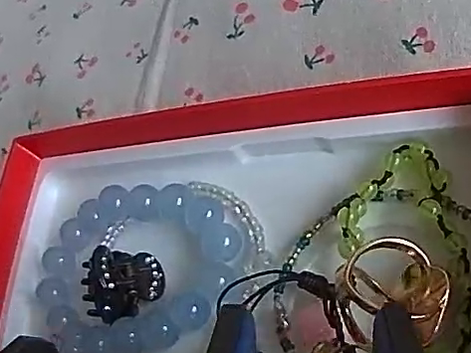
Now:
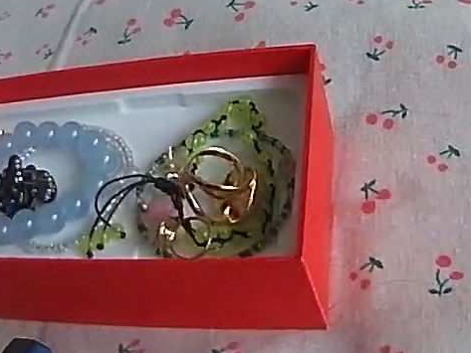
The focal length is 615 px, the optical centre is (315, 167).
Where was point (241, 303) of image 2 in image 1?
out of view
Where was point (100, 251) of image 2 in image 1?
out of view
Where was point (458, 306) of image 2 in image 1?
out of view
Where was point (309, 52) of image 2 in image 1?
out of view
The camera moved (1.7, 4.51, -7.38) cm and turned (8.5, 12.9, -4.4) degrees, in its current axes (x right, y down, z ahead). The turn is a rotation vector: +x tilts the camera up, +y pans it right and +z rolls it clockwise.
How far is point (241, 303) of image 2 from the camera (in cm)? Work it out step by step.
Same point in image 1: out of view, so can't triangulate
Depth by eye ≈ 20.2 cm
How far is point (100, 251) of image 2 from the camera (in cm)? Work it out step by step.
Same point in image 1: out of view, so can't triangulate
Depth by eye ≈ 21.2 cm
